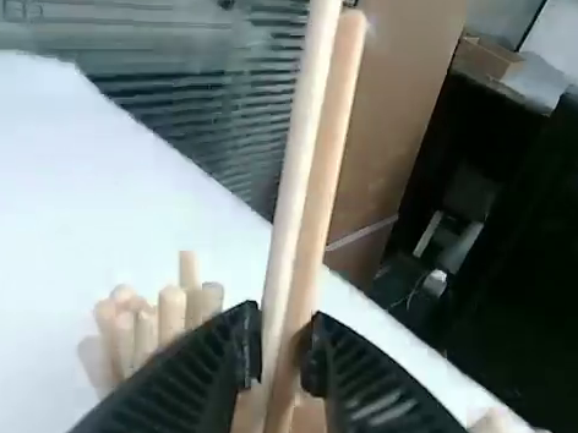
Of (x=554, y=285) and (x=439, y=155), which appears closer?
(x=554, y=285)

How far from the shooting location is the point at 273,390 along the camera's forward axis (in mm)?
137

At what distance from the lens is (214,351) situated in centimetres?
11.6

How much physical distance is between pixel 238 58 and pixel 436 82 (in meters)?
0.762

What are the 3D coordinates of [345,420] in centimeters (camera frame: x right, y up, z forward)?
(1.0, -3.5, 9.5)

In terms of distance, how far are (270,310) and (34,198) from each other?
14.06 inches

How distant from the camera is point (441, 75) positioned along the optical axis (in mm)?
1552

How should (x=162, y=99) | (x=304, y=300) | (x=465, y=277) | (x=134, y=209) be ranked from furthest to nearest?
(x=162, y=99) → (x=465, y=277) → (x=134, y=209) → (x=304, y=300)

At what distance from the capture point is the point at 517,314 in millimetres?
583

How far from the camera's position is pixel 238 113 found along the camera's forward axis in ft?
3.493

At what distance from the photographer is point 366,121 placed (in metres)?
1.354

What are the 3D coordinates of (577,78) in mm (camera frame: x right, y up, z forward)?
(1133, 541, 2164)

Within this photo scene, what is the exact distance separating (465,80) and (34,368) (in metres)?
1.637

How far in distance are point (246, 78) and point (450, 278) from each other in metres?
0.543

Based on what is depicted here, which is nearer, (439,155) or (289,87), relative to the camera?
(289,87)

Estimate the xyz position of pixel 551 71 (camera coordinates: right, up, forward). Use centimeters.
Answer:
(97.2, 53.7, 204.2)

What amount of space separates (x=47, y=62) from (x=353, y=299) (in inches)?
17.52

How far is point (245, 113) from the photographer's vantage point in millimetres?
1081

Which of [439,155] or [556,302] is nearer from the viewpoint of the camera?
[556,302]

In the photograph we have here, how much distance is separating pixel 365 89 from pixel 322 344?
1212 millimetres

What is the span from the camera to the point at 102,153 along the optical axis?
1.698 feet

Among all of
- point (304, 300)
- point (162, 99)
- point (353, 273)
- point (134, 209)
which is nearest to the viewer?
point (304, 300)

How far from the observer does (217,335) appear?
0.397ft
